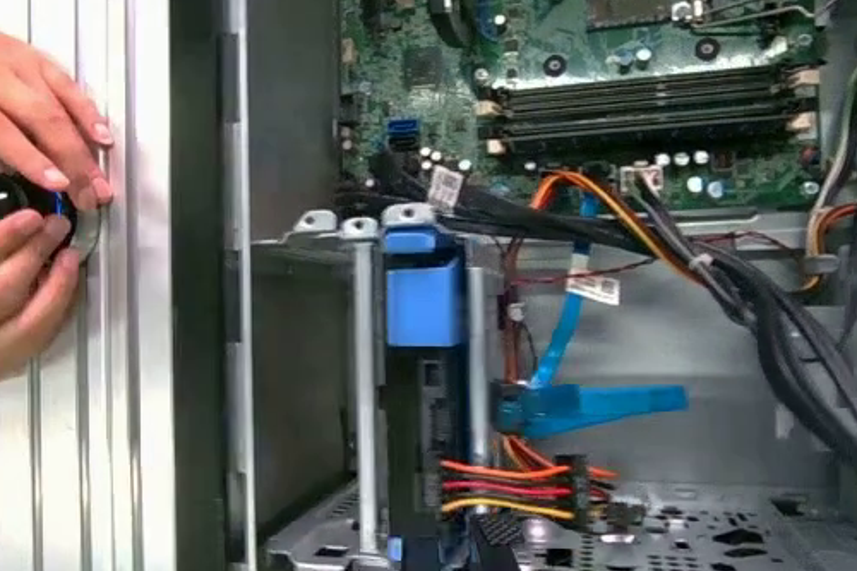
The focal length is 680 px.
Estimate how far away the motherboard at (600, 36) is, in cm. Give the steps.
True size ≈ 24.6 cm
Endpoints: (341, 36), (821, 36)
Apparent size = 821 - 341 = 480 px
Depth = focal length × true size / apparent size = 680 × 24.6 / 480 = 34.9 cm
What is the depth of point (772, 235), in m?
0.33
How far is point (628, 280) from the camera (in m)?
0.36
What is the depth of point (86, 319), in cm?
45.4
